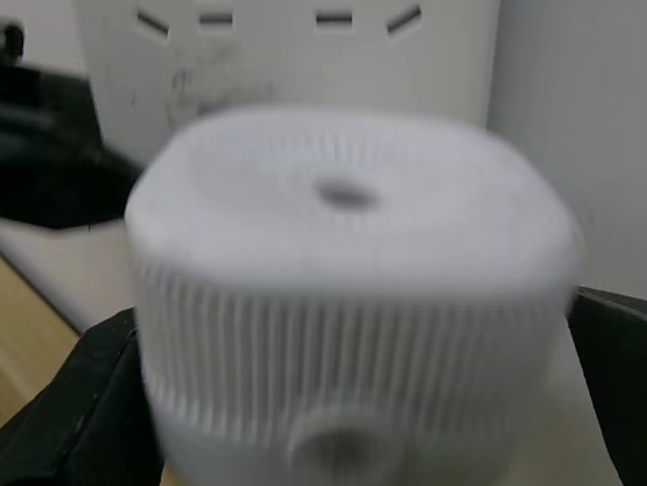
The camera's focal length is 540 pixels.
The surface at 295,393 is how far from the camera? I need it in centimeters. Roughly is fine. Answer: 6 cm
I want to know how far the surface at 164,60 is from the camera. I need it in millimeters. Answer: 107 mm
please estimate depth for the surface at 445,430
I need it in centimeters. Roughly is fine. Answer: 6 cm
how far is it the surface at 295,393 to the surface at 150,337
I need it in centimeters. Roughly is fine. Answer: 2 cm
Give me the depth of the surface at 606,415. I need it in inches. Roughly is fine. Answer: 3 in
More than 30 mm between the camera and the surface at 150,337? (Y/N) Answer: Y
